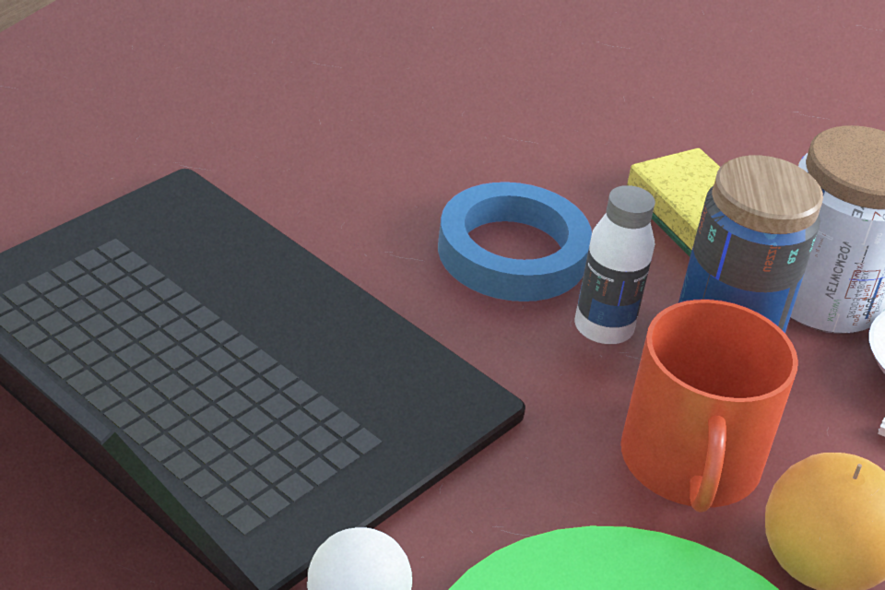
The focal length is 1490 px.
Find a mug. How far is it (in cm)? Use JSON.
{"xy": [702, 422], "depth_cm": 87.0}
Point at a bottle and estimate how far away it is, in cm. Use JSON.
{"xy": [617, 267], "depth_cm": 98.1}
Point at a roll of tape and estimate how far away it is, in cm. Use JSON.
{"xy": [510, 271], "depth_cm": 103.5}
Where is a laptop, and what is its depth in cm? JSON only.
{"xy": [233, 378], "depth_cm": 94.3}
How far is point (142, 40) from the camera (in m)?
1.27
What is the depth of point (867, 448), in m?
0.97
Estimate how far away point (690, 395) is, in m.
0.86
